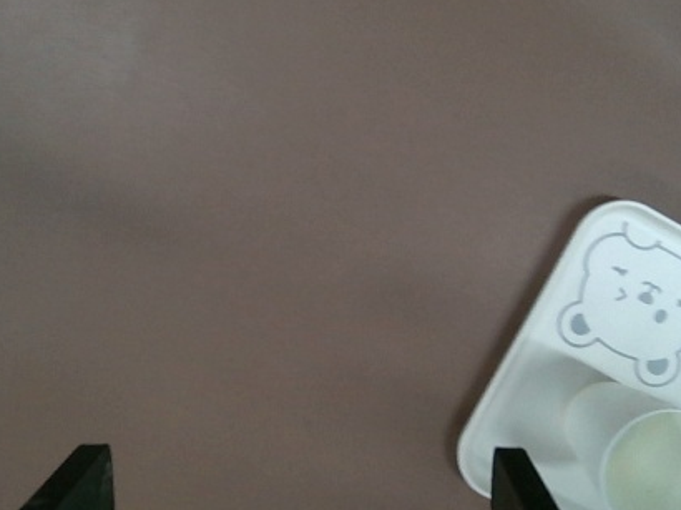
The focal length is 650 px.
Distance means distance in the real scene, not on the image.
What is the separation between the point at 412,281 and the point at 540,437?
138 millimetres

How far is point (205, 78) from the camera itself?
1.347 ft

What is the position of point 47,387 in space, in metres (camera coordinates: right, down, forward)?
(-0.196, 0.089, 0.432)

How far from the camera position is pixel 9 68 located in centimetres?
40.6

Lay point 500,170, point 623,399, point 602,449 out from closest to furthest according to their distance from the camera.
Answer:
point 602,449 < point 623,399 < point 500,170

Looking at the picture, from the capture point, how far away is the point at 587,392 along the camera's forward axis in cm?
42.9

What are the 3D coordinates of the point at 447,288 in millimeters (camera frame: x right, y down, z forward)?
(72, 22, 432)

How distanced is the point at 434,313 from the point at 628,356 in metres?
0.136

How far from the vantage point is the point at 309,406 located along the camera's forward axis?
0.439 metres

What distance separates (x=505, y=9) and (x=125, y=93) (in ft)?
0.825

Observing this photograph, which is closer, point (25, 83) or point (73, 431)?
point (25, 83)

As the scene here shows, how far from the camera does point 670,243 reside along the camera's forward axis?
428 millimetres

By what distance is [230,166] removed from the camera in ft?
1.371

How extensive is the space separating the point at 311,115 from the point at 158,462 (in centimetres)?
25.5

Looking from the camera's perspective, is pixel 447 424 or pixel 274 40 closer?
pixel 274 40

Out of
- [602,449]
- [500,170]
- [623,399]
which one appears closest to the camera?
[602,449]

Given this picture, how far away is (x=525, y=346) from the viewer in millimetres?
433

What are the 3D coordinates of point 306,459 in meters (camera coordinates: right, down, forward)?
(-0.023, 0.139, 0.444)

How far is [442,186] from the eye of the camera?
42.4 centimetres

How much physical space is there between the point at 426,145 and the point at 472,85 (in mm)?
49

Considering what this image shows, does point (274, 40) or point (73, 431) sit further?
point (73, 431)

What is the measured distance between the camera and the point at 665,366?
43.9 cm

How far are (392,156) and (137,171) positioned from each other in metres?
0.167
